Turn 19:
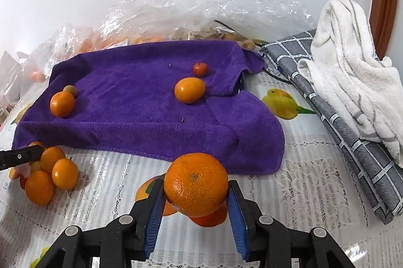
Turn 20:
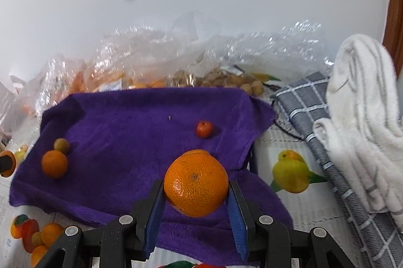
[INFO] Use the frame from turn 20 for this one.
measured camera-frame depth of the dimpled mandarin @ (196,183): 4 inches
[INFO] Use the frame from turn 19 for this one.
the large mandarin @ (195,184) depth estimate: 4 inches
